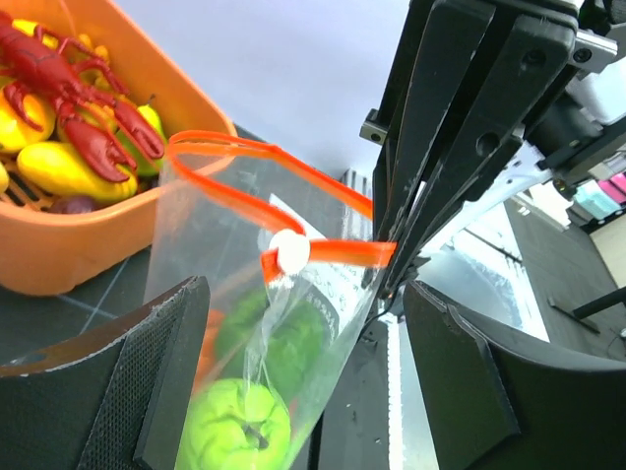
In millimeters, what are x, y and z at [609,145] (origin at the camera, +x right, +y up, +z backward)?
(319, 96, -410)

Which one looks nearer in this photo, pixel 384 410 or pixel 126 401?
pixel 126 401

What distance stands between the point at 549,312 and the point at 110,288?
313.8cm

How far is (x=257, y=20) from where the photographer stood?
67.9 cm

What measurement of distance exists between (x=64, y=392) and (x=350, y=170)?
84.4 cm

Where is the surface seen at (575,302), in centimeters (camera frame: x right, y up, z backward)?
(217.7, -56.4, -316.5)

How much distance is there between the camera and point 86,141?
0.418 metres

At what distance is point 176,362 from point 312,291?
7.5 cm

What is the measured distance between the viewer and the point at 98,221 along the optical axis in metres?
0.306

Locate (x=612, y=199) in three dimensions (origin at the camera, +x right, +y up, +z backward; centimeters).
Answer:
(320.4, 37.9, -407.8)

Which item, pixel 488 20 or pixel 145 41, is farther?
pixel 145 41

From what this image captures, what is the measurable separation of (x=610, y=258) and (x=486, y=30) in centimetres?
498.0

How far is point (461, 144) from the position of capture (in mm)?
157

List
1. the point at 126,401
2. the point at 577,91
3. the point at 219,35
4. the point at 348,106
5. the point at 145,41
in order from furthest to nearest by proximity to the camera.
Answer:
the point at 348,106
the point at 219,35
the point at 145,41
the point at 577,91
the point at 126,401

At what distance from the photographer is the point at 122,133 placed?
448mm

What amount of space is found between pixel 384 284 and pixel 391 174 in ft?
0.180

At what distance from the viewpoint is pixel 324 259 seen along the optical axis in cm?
17.0

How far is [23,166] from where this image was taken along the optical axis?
414mm

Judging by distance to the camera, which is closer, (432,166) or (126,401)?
(126,401)

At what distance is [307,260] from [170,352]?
0.075 m

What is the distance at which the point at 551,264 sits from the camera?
3.378m

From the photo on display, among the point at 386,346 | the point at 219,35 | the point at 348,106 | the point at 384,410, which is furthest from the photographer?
the point at 348,106

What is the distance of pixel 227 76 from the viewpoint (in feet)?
2.481
